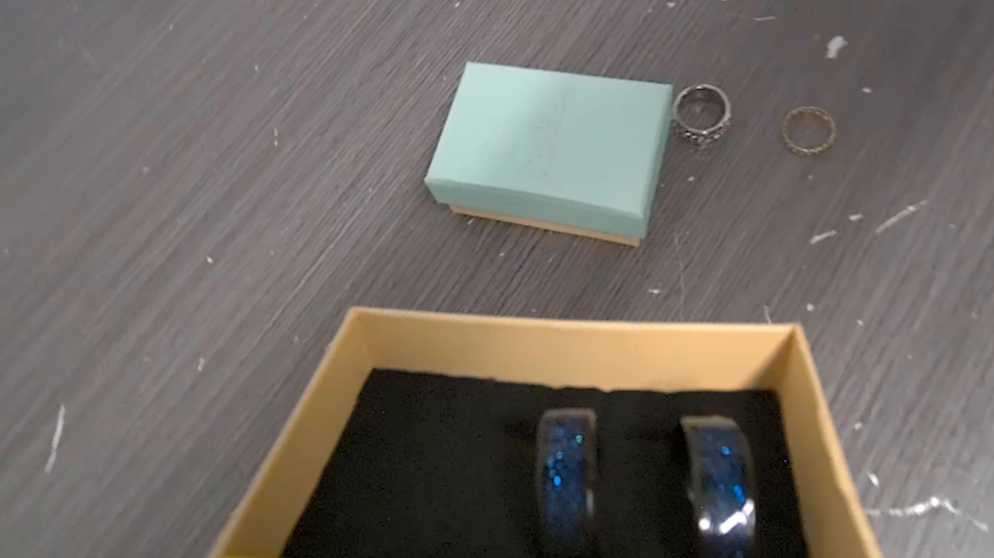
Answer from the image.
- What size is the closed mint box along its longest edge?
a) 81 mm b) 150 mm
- a
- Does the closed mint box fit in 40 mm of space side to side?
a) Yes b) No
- b
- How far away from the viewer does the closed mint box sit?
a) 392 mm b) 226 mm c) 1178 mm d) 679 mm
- b
